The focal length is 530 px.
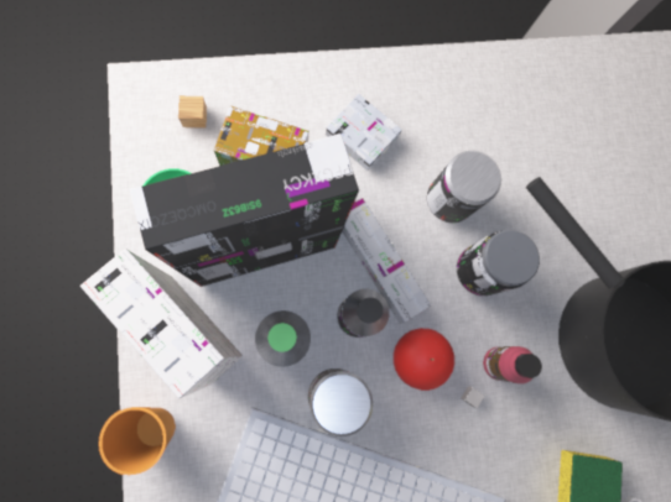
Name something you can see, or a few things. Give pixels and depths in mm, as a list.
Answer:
- bottle [282, 338]: 572 mm
- box [249, 212]: 474 mm
- cube [192, 111]: 752 mm

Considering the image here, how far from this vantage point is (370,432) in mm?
726

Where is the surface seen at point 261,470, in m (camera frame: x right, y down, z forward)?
(-0.095, 0.283, 0.690)

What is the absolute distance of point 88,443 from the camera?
151.5cm

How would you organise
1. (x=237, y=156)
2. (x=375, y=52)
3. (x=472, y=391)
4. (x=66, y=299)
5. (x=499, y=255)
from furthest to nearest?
(x=66, y=299) > (x=375, y=52) > (x=472, y=391) > (x=499, y=255) > (x=237, y=156)

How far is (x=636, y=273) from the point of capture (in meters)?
0.763

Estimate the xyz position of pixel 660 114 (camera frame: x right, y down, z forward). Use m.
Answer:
(0.517, -0.218, 0.848)

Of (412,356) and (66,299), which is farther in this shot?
(66,299)

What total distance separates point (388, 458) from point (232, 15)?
157.4 centimetres

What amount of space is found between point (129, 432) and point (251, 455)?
15.7 centimetres

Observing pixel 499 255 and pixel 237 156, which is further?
pixel 499 255

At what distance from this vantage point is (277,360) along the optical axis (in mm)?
606

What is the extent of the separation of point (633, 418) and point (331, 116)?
61.4cm

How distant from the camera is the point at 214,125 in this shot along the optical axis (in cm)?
78.7

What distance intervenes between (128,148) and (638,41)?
823 millimetres

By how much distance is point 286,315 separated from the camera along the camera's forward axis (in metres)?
0.616

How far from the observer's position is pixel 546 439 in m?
0.743

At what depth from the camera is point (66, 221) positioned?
162.1cm
